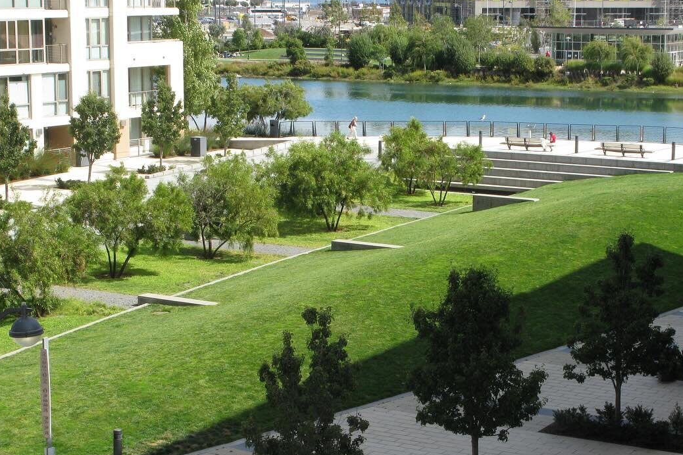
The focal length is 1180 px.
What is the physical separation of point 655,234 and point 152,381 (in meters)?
13.3

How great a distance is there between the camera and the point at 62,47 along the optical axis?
45.7 metres

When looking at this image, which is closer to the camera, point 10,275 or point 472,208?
point 10,275

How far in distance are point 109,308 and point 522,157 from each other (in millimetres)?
19817

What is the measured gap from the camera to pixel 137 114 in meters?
49.4

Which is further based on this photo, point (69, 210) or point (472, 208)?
point (472, 208)

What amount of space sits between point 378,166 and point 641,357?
88.7 ft

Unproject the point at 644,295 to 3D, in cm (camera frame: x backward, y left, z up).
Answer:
(-1561, -400, -90)

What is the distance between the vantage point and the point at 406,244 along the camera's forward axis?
1110 inches

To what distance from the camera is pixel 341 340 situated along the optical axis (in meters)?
11.4

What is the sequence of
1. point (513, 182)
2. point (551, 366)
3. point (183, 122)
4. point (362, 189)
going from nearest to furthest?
point (551, 366) < point (362, 189) < point (513, 182) < point (183, 122)

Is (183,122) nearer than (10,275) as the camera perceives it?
No

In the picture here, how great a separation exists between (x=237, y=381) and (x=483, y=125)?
43.5 meters

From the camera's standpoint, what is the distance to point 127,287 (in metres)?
26.4

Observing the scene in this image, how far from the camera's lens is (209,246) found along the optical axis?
30.2 m

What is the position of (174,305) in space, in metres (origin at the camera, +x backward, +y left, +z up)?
(-24.28, 3.46, -1.61)

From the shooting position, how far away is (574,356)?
51.4 feet

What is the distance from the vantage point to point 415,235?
30.0 meters

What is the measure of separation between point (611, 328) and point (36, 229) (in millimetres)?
12390

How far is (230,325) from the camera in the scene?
68.9 ft

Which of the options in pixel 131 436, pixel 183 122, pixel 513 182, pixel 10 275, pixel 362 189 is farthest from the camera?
pixel 183 122

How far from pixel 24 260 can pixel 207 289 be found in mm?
4487

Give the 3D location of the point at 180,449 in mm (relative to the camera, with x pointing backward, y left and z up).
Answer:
(-15578, 2137, -2950)
